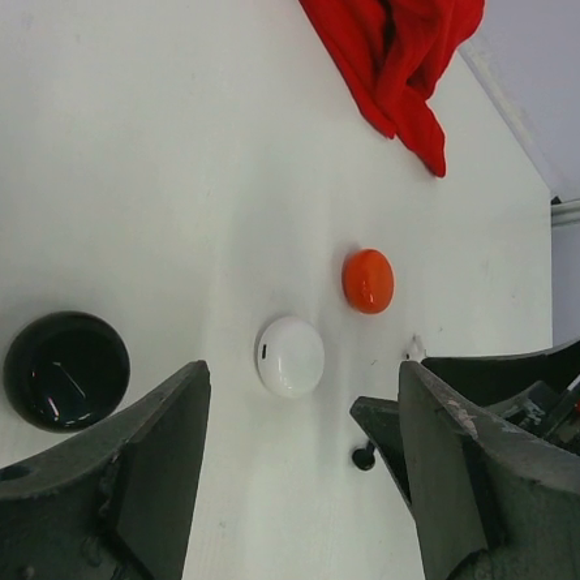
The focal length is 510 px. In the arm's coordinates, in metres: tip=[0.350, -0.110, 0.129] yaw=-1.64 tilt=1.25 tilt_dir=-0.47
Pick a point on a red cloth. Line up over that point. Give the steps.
Red cloth: pixel (390, 43)
Going straight down, the gripper lands at: (119, 381)
Gap right in the picture ≈ 0.195 m
Gap up in the picture ≈ 0.264 m
Picture right, in the arm's axes = (cos(yaw), sin(yaw)) = (cos(-1.64), sin(-1.64)) = (-0.069, -0.998)
Picture up, in the arm's axes = (-sin(yaw), cos(yaw)) = (0.998, -0.069)
Move = gap right × picture right + gap up × picture up = 0.195 × (-0.069, -0.998) + 0.264 × (0.998, -0.069) = (0.250, -0.213) m
Target = tip + move = (0.350, -0.110) + (0.250, -0.213) = (0.600, -0.323) m
Distance to move = √(0.250² + (-0.213)²) = 0.328 m
Lined up before the move (within 0.02 m)? 0.328 ≥ 0.02, so no
